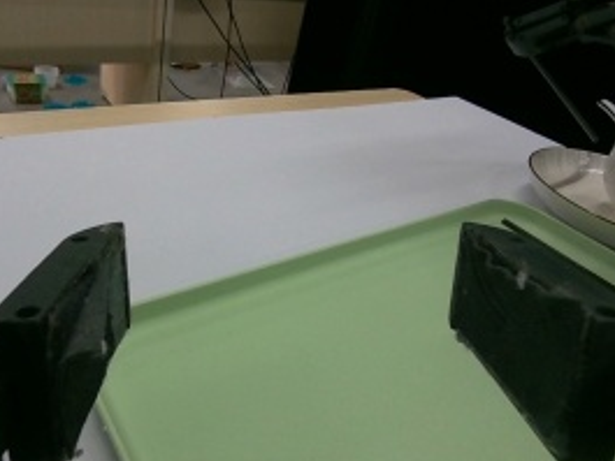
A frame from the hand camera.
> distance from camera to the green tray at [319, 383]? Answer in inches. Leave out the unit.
9.8
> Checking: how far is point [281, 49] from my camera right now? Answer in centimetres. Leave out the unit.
184.7
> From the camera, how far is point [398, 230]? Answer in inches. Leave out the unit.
14.5
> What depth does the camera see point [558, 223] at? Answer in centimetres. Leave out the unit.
42.7
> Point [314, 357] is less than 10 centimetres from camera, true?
Nope.
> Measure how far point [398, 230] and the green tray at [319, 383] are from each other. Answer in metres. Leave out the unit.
0.153
